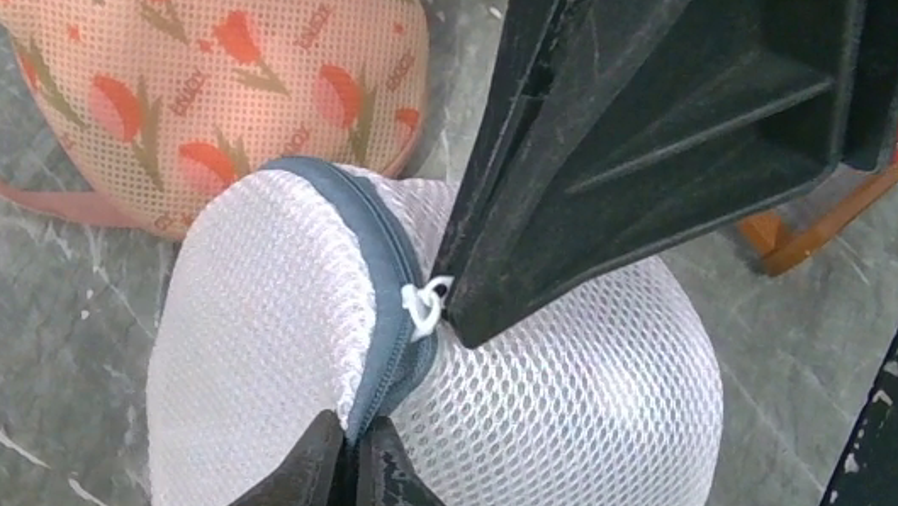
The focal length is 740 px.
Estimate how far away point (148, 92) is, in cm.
32.6
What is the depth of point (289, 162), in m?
0.180
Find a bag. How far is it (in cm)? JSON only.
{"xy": [557, 421], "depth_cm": 16.8}
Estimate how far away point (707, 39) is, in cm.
12.6
